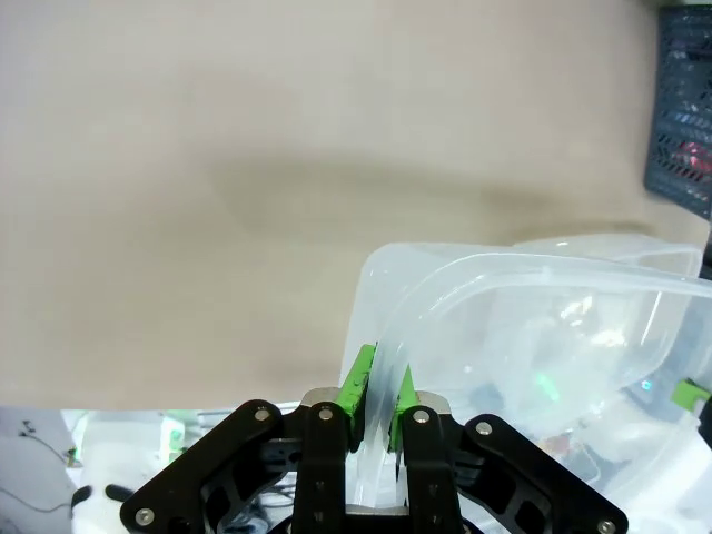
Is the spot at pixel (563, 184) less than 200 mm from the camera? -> nope
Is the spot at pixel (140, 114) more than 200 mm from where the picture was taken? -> yep
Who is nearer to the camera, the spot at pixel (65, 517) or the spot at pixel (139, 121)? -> the spot at pixel (139, 121)
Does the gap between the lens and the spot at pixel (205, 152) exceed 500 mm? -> nope
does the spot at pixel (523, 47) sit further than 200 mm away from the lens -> yep
